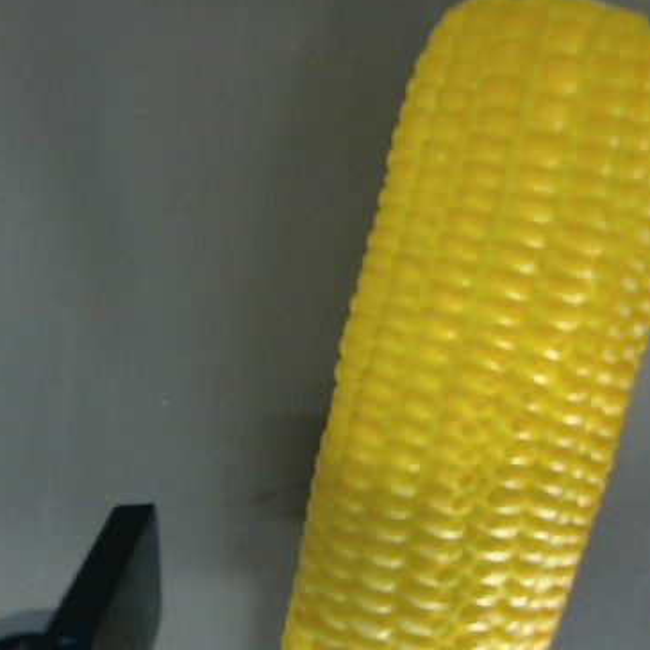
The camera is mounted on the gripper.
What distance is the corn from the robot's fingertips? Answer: 2.2 inches
